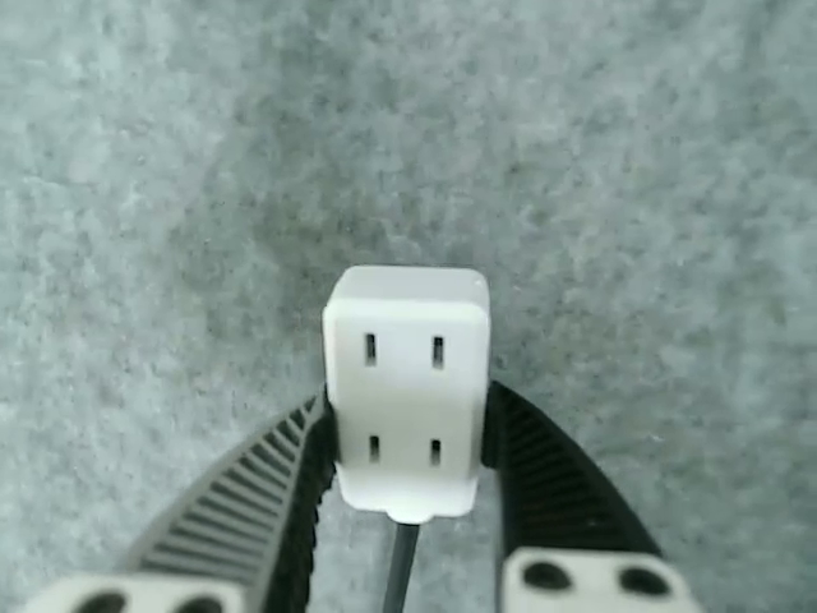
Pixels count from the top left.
Operator: length the white two-outlet socket block please
(Unit: inches) Use a full sentence.
Robot: The estimate for the length of the white two-outlet socket block is 2.2 inches.
Operator: I'm about to grab the white two-outlet socket block. How wide is it in inches? Use a full sentence.
Robot: The estimated width of the white two-outlet socket block is 1.2 inches.
